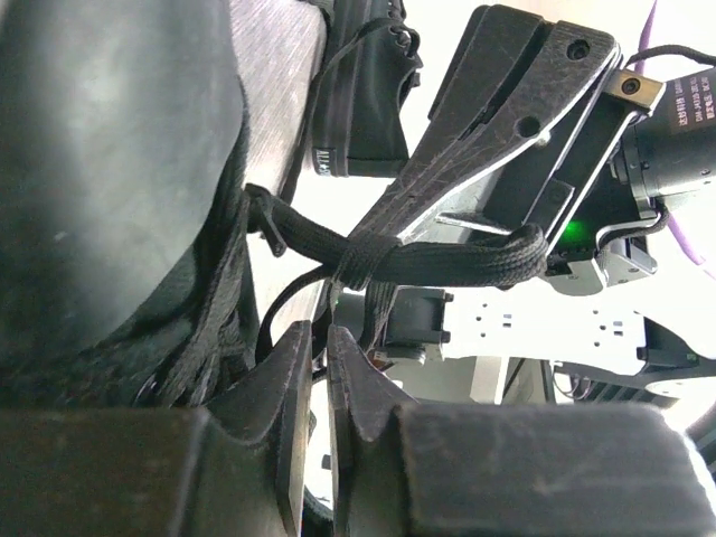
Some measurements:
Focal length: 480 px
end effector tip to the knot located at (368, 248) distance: 30 millimeters
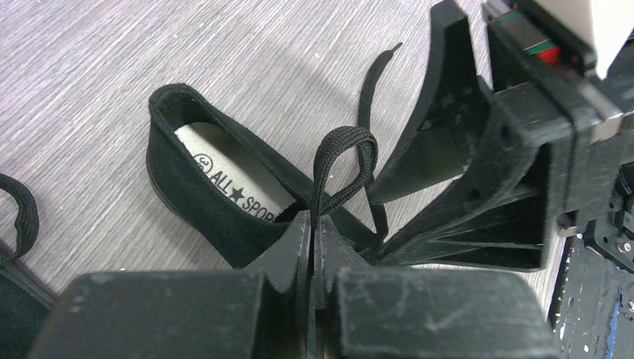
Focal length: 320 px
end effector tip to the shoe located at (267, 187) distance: 54 millimeters
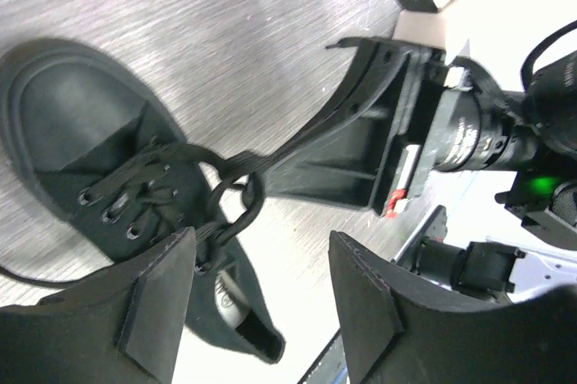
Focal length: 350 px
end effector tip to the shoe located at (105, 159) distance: 92 millimeters
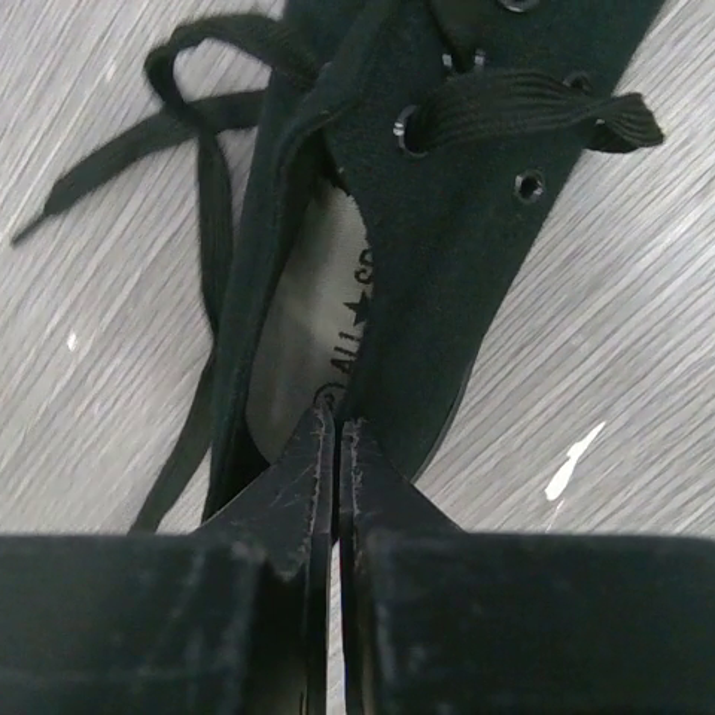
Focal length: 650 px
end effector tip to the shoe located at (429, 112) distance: 72 millimeters
